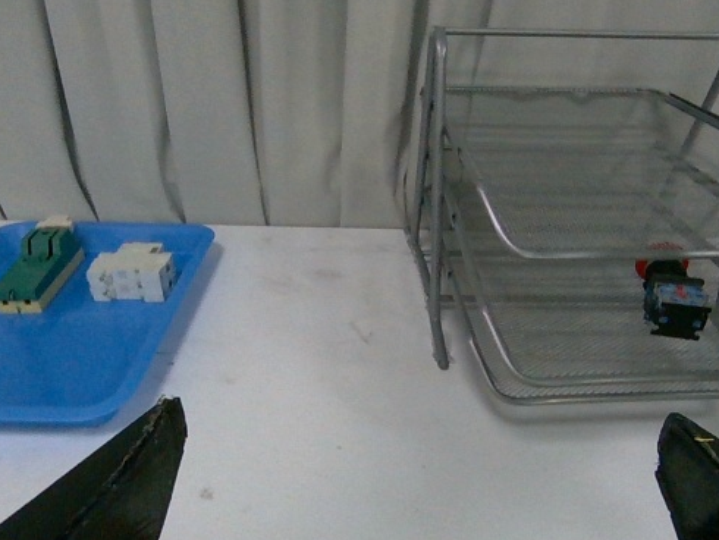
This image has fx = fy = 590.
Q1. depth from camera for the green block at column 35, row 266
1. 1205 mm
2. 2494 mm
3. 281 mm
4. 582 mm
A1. 4.

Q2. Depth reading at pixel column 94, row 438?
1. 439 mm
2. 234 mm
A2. 1.

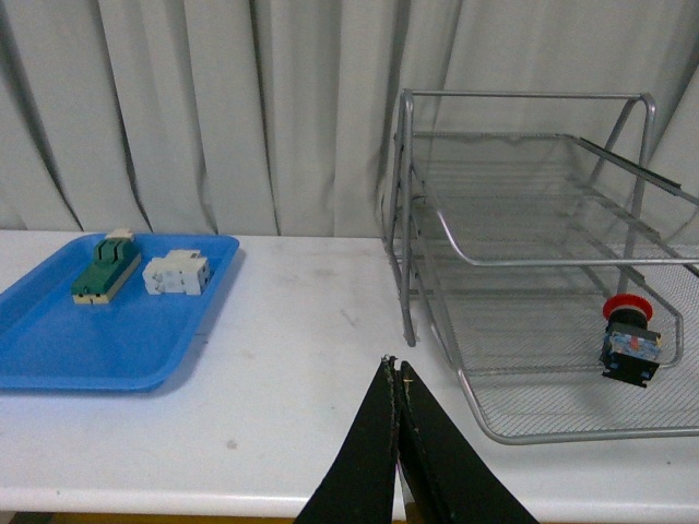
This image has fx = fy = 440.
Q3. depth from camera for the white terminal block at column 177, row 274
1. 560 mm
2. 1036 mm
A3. 1.

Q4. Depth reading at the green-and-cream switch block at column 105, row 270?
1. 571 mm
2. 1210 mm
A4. 1.

